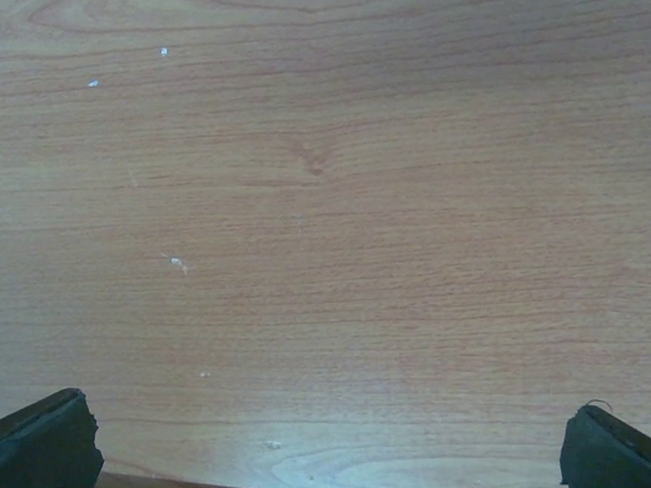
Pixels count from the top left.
Prompt: Depth difference? point 197,89 vs. point 21,428.
A: 5 in
B: 8 in
Response: A

Prompt: Relative to the camera, is point 9,444 farther off than point 361,158?
A: Yes
B: No
Response: B

Prompt: How far from the camera would you say point 441,154 is?
A: 7 in
B: 14 in
Response: A

Prompt: Report the depth value at point 642,81.
A: 6 in
B: 13 in
C: 26 in
D: 3 in
Response: A

Prompt: What's the spatial distance between point 21,428 and point 361,158?
A: 5 in
B: 11 in
Response: A

Prompt: please estimate depth for point 234,325
A: 8 in
B: 5 in
C: 12 in
D: 3 in
Response: A

